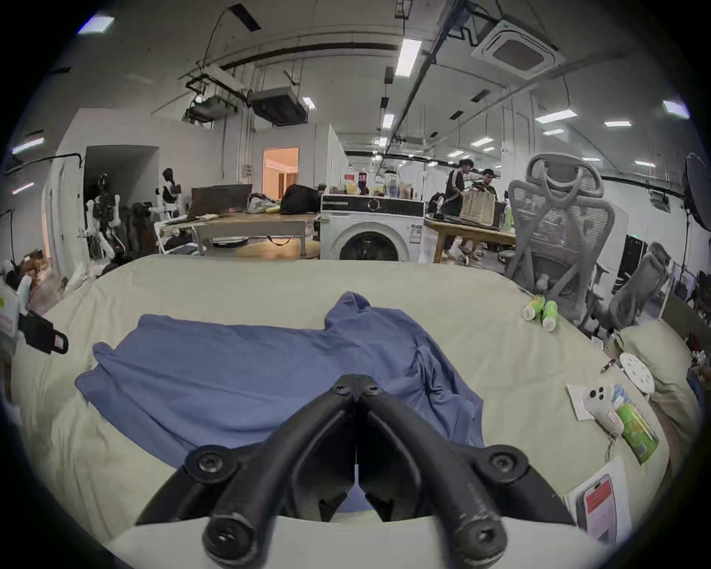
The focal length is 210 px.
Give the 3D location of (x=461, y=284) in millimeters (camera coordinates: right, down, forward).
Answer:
(373, -1, 681)

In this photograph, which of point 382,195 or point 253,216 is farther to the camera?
point 382,195

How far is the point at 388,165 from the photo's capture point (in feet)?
22.462

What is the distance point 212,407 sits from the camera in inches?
8.14

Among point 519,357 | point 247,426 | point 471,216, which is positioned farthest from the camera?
point 471,216

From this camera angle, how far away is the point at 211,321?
38.6cm

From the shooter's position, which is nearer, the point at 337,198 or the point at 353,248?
the point at 337,198

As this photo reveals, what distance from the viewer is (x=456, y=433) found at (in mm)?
187

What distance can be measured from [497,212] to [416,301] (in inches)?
45.20

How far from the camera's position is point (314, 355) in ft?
1.072

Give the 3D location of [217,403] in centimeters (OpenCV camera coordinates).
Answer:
(-18.7, 16.0, 21.4)

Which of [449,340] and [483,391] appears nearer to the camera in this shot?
[483,391]

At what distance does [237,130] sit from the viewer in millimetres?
4175

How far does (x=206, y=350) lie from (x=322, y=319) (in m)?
0.239

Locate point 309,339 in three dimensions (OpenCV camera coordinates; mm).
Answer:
(-80, 95, 356)

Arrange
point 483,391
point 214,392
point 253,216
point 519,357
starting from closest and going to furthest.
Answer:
point 214,392
point 483,391
point 519,357
point 253,216

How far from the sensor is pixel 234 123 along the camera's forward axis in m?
4.061

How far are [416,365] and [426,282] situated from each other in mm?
439

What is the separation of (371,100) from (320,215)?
7457 mm

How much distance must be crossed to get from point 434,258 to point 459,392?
43.88 inches

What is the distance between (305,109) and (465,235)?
6282 mm

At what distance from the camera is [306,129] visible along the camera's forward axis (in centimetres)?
482.6

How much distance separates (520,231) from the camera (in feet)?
2.485
